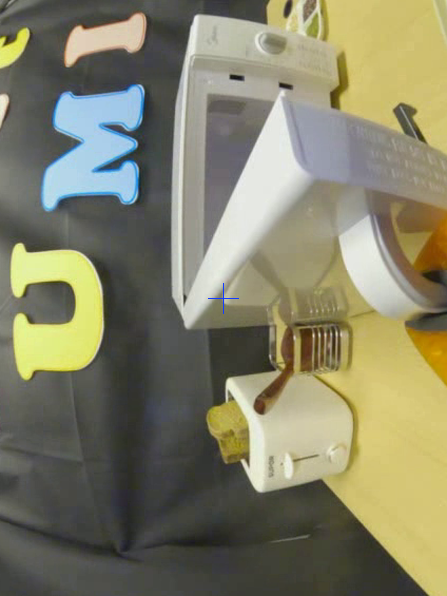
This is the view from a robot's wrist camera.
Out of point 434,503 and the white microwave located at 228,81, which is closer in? point 434,503
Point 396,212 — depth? 10.1cm
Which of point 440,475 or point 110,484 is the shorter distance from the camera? point 440,475
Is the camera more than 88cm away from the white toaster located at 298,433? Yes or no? no
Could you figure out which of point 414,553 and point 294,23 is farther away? point 294,23
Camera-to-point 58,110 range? 78.7cm
